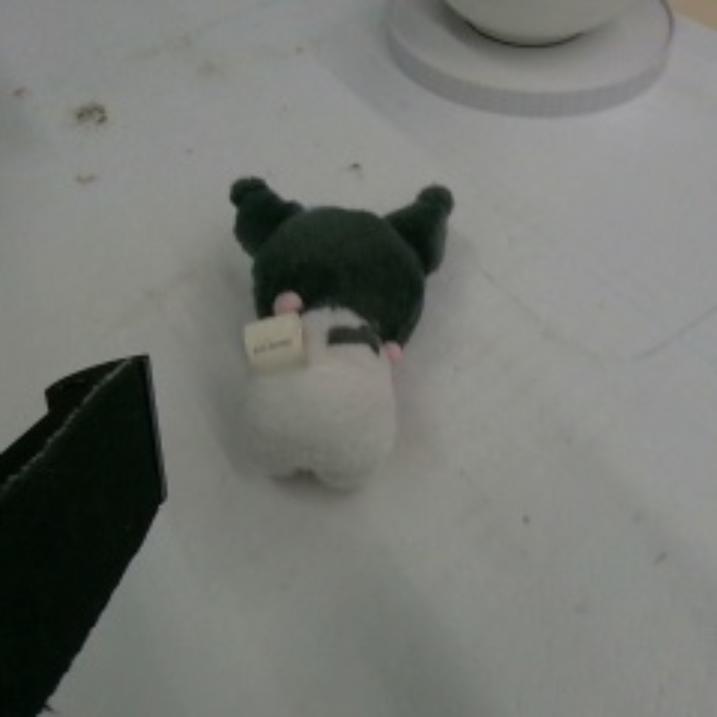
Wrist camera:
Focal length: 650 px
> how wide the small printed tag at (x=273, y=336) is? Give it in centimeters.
1.7 centimeters
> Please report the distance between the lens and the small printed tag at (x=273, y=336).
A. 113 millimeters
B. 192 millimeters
B.
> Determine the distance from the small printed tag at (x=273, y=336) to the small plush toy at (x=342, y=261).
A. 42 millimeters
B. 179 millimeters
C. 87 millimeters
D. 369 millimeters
A.
